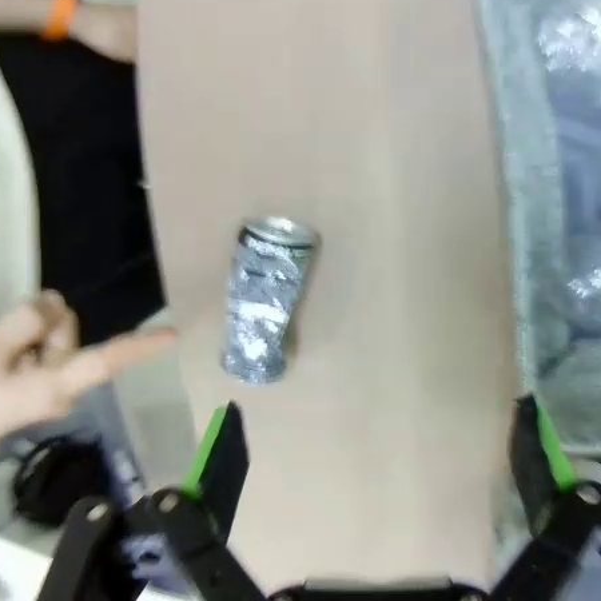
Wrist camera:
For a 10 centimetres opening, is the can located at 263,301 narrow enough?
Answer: yep
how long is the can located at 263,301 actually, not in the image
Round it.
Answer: approximately 12 centimetres
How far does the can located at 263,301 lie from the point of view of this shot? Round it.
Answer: approximately 32 centimetres
